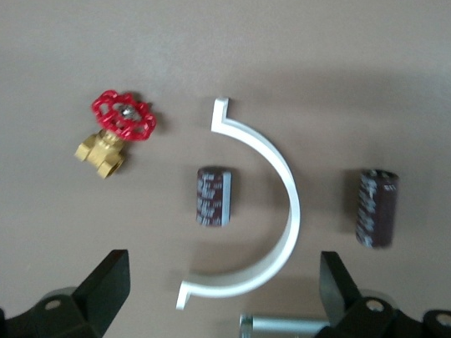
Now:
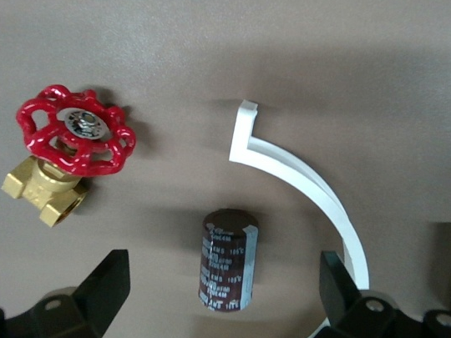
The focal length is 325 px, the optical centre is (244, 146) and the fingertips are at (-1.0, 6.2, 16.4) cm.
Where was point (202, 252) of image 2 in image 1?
[197, 189]
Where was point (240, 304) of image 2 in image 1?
[221, 221]
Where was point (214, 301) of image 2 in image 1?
[205, 220]
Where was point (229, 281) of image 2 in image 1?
[213, 205]
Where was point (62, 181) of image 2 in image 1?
[112, 147]
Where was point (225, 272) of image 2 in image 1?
[211, 200]
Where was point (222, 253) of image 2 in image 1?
[208, 187]
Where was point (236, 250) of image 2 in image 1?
[217, 185]
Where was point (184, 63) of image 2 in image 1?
[183, 75]
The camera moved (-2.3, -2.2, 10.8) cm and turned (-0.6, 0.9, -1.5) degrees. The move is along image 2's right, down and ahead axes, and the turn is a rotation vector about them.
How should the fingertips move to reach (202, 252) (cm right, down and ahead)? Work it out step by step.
Same point in image 1: (197, 189)
Lens distortion: small
With the camera's turn undone = (197, 189) rotated by (0.6, -0.9, 1.5) degrees = (191, 184)
Parallax in y = 184 - 252 = -68 px
Pixels from centre = 184 - 146 = 38 px
Depth = (focal length × move down - pixels from centre × move ahead) / parallax = (325 × (-2.2) - 38 × 10.8) / (-68) = (-715 - 410.4) / (-68) = -1125.4 / (-68) = 16.6 cm
Right of the camera = (x - centre x) × depth / focal length = (202 - 244) × 16.6 / 325 = -2.1 cm
Down from the camera = (y - centre y) × depth / focal length = (252 - 146) × 16.6 / 325 = 5.4 cm
Offset = (right, down, depth) - fingertips = (-2.1, 5.4, 16.6) - (-1.0, 6.2, 16.4) = (-1.1, -0.8, 0.2) cm
Would closing now pinch that exact spot? yes
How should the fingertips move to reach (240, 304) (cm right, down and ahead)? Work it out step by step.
Same point in image 1: (221, 221)
Lens distortion: small
With the camera's turn undone = (221, 221) rotated by (0.6, -0.9, 1.5) degrees = (214, 217)
Parallax in y = 217 - 304 = -87 px
Pixels from centre = 217 - 146 = 71 px
Depth = (focal length × move down - pixels from centre × move ahead) / parallax = (325 × (-2.2) - 71 × 10.8) / (-87) = (-715 - 766.8) / (-87) = -1481.8 / (-87) = 17.0 cm
Right of the camera = (x - centre x) × depth / focal length = (240 - 244) × 17.0 / 325 = -0.2 cm
Down from the camera = (y - centre y) × depth / focal length = (304 - 146) × 17.0 / 325 = 8.3 cm
Offset = (right, down, depth) - fingertips = (-0.2, 8.3, 17.0) - (-1.0, 6.2, 16.4) = (0.8, 2.1, 0.6) cm
Would closing now pinch that exact spot? no
